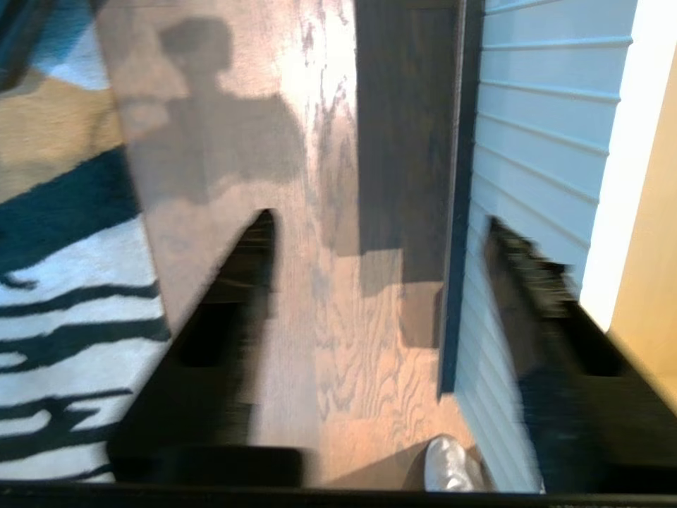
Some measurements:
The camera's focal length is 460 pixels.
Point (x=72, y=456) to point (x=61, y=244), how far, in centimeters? That's roughly 37.9 centimeters.
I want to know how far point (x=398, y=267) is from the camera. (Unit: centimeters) About 67.6 centimeters from the camera.
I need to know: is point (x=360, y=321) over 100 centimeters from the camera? No
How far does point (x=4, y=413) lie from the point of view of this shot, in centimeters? Approximately 69.6 centimeters.
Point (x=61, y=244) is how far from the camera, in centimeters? Looks like 60.4 centimeters.
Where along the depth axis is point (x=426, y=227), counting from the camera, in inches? Around 25.8 inches.
